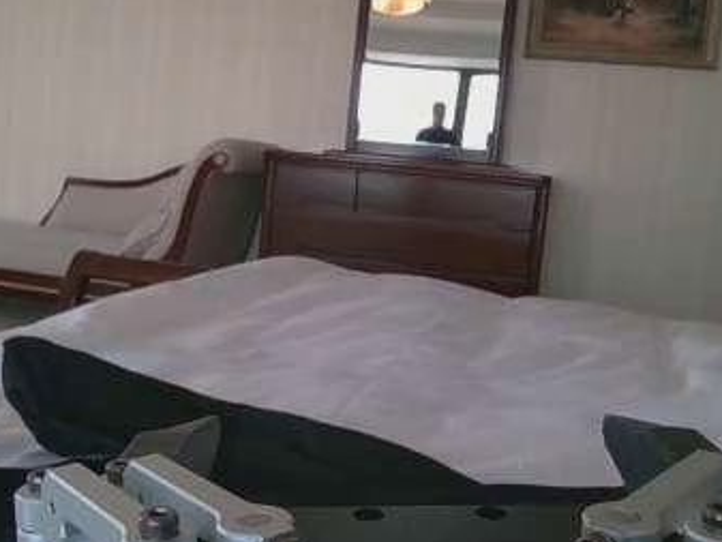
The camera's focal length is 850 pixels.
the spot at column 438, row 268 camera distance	132.1 in
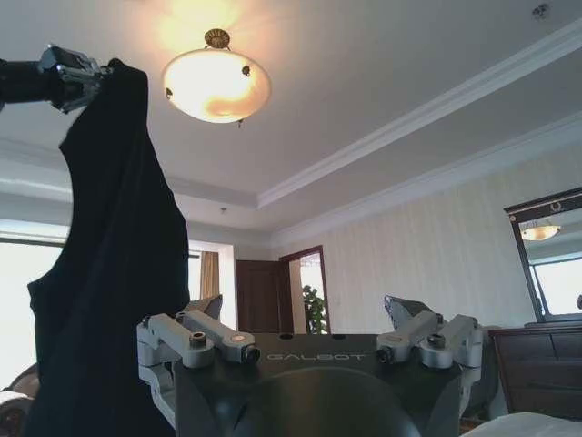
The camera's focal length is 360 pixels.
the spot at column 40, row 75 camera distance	16.9 in
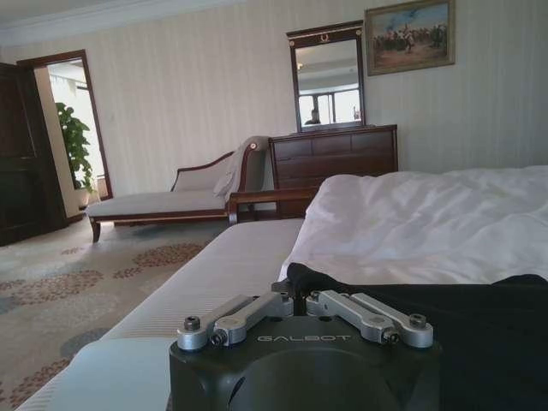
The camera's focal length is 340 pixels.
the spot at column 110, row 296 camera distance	81.9 in
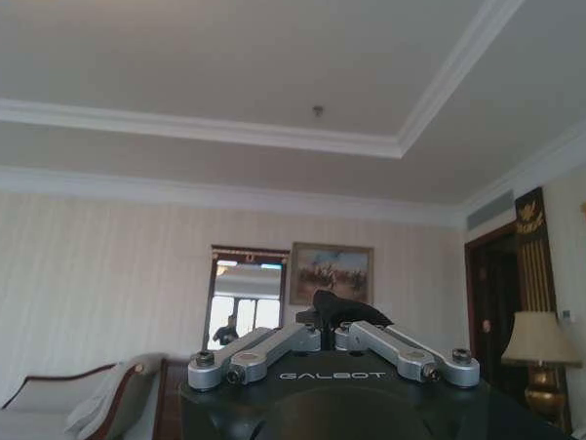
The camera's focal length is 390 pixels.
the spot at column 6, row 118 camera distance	111.0 in
